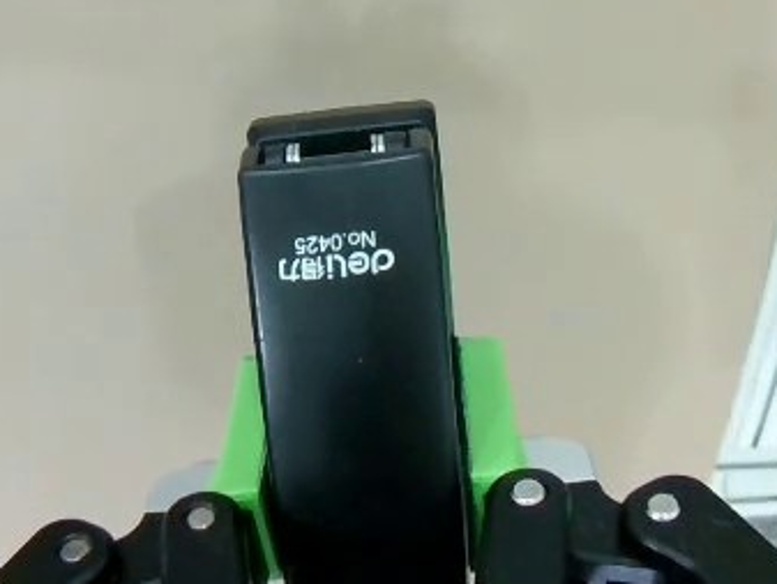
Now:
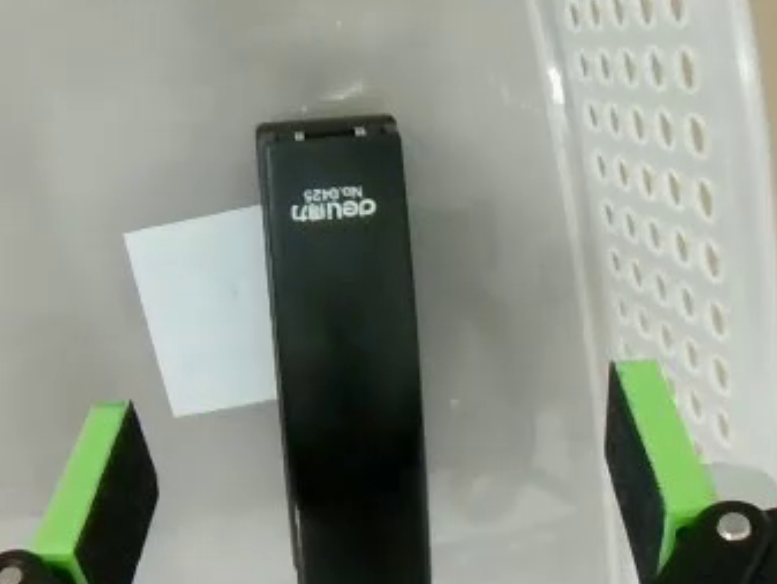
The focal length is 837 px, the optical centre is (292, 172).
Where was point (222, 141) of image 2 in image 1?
out of view
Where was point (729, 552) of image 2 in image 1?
on the gripper
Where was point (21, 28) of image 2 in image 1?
out of view
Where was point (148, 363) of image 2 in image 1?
out of view
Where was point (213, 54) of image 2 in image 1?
out of view
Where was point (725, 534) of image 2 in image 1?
on the gripper
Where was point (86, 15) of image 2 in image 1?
out of view
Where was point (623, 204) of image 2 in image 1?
out of view
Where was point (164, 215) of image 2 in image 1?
out of view
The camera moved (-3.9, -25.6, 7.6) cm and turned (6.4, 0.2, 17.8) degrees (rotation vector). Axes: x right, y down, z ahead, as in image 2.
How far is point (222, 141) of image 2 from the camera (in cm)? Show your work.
Match in image 1: out of view, so can't triangulate
Depth ≈ 19.8 cm
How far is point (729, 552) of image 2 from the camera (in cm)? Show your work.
Match in image 1: it moves with the camera, so can't triangulate
Depth ≈ 8.1 cm
